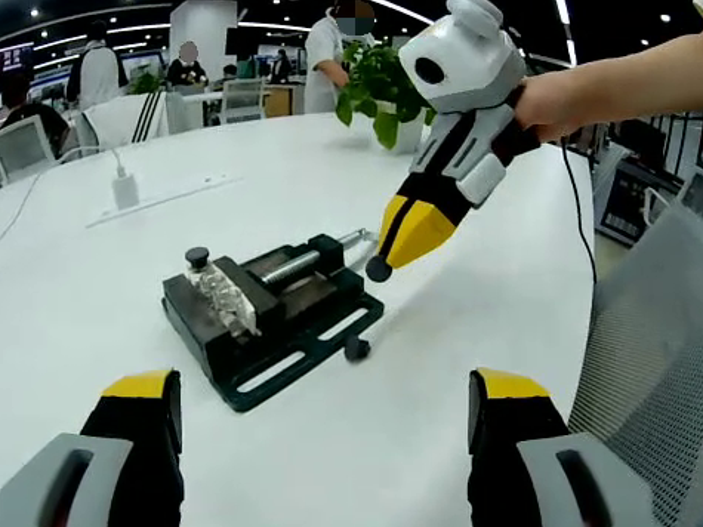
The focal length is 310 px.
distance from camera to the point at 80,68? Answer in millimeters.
1227

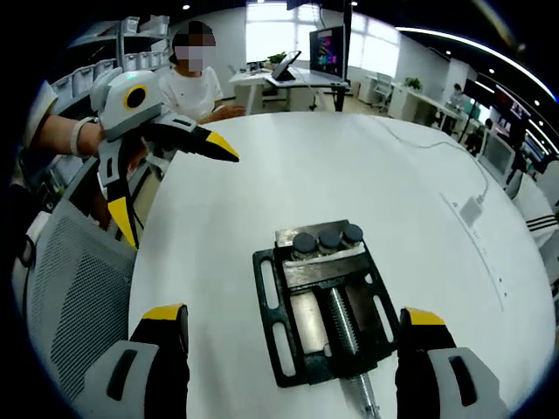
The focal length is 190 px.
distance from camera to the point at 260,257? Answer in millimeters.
206

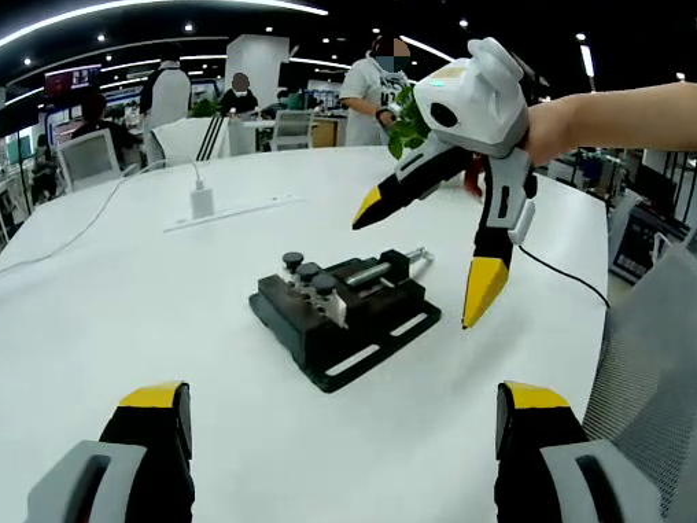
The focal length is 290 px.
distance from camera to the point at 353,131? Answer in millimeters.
1624

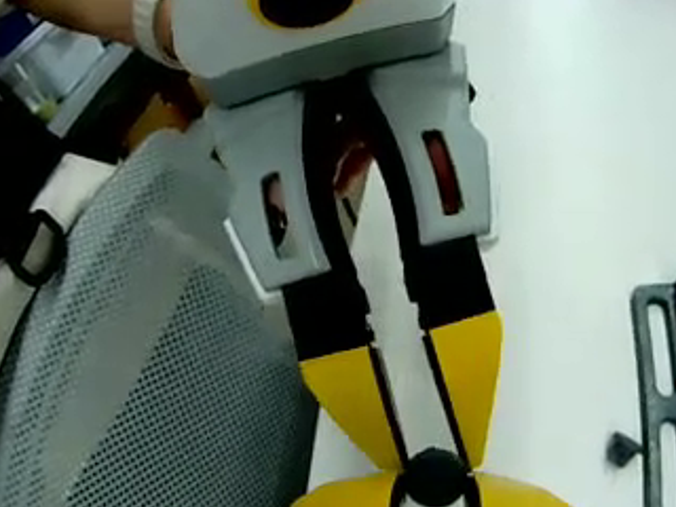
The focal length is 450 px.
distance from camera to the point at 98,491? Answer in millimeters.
195

